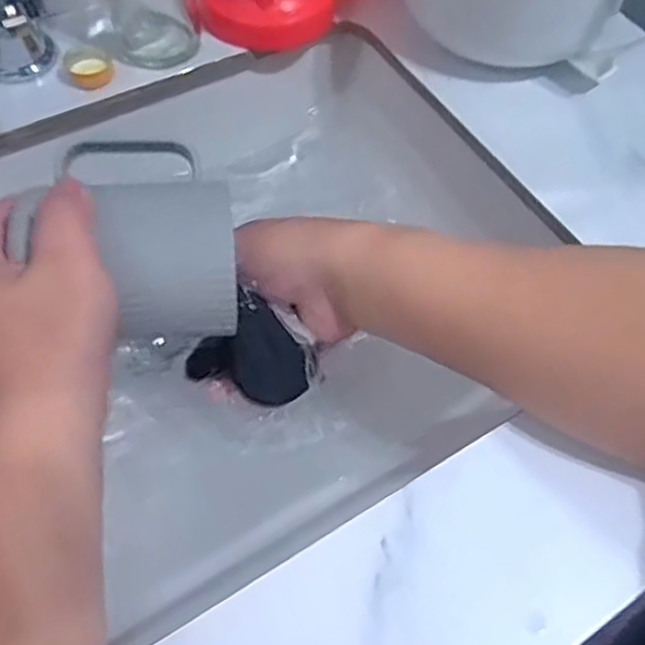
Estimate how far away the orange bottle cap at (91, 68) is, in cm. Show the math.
Opposite edges: (63, 68), (114, 68)
True size ≈ 3.3 cm
Apparent size = 114 − 63 = 51 px
Focal length ≈ 670 px
Distance = focal length × true size ÷ apparent size = 670 × 3.3 ÷ 51 = 43.4 cm
